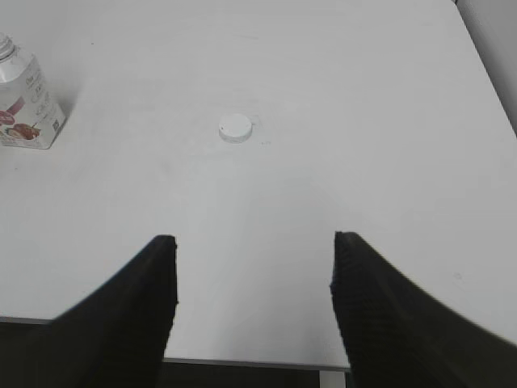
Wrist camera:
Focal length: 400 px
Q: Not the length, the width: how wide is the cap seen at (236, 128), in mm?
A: 39 mm
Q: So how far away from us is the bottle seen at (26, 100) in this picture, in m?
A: 0.395 m
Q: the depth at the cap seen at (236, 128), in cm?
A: 45.7 cm
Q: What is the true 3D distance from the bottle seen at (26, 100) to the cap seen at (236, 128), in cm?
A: 21.4 cm
